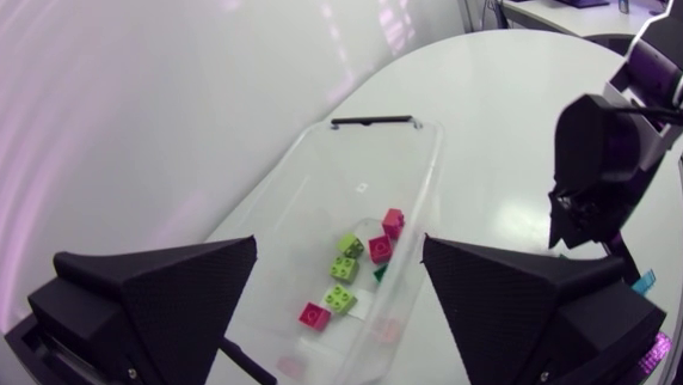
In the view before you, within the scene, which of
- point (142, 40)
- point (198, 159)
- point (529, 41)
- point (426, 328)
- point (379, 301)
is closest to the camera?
point (379, 301)

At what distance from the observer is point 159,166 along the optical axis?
0.474 metres

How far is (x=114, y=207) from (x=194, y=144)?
0.762 ft

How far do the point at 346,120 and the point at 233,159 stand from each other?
37.6cm

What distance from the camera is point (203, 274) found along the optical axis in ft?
0.220

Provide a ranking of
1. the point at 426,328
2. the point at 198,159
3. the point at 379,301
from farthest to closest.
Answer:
the point at 198,159 > the point at 426,328 > the point at 379,301

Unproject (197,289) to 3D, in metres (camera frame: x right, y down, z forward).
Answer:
(-0.039, 0.027, 0.063)

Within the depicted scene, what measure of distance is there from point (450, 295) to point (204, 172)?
0.588m

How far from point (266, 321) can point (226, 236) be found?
31.7 cm

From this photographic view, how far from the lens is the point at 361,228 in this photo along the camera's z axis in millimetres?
441

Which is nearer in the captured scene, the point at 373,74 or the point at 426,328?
the point at 426,328

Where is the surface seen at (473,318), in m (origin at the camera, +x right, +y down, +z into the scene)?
(0.039, 0.039, 0.068)

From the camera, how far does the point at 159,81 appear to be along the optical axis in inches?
16.43

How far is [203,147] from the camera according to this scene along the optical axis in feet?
1.751

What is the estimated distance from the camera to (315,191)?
365mm

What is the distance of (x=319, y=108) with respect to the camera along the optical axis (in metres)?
0.717

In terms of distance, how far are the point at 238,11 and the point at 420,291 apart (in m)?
0.643

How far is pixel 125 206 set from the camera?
0.439 m

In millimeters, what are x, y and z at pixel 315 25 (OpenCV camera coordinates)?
(-68, -440, 618)

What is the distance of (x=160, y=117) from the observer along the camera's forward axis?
0.445 m

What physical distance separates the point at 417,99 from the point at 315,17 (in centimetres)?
34.9

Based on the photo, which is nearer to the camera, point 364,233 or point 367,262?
point 367,262

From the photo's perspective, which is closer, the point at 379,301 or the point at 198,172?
the point at 379,301
